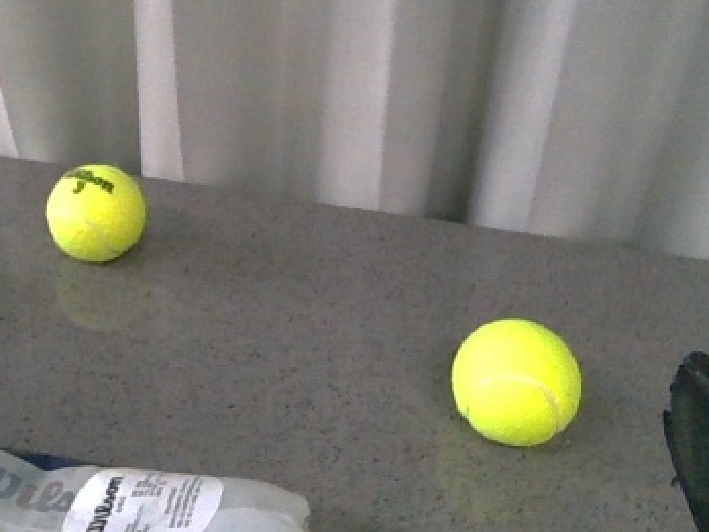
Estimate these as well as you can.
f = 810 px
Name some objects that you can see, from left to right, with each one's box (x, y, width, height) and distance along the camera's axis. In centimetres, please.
- yellow tennis ball: [45, 165, 102, 98], 55.7 cm
- yellow tennis ball: [452, 320, 129, 128], 42.2 cm

